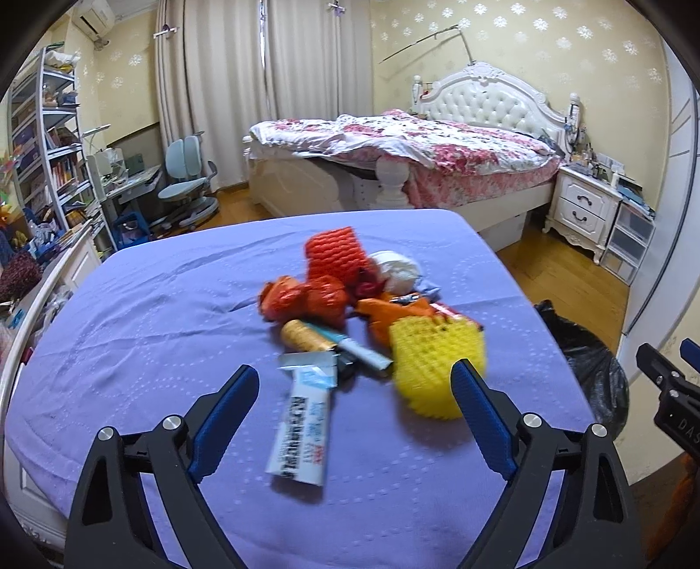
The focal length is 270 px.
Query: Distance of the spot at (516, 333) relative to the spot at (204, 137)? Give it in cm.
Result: 290.5cm.
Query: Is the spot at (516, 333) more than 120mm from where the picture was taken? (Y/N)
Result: Y.
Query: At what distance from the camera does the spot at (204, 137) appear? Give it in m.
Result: 2.030m.
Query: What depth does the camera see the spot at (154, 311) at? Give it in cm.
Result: 27.1cm.
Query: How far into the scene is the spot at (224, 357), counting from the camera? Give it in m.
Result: 0.220m.
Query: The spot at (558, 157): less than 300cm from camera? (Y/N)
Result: Y.
